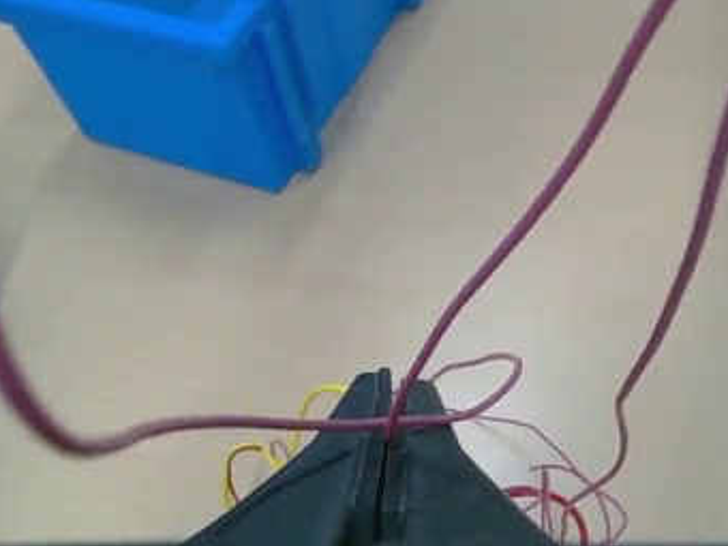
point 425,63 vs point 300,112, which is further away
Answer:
Point 425,63
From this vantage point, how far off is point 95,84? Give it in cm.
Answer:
About 42.9cm
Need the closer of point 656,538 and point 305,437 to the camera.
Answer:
Point 656,538
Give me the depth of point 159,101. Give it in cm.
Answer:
About 41.5cm
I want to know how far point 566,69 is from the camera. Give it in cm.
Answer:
About 46.4cm
